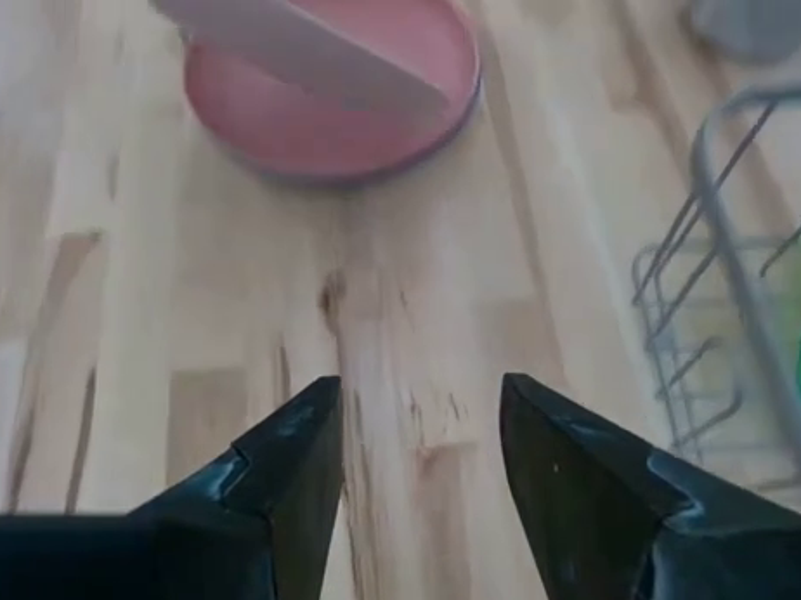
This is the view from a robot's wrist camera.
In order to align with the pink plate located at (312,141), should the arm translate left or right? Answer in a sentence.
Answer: The lateral correction needed for the pink plate located at (312,141) is to the left.
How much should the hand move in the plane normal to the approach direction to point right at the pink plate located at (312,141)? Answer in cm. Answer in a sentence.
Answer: The gripper should go 4.8 centimetres to the left and 2.9 centimetres up.
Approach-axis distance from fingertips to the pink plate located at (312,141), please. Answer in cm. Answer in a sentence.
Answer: The remaining forward travel before the fingers are even with the pink plate located at (312,141) is 30.1 centimetres.
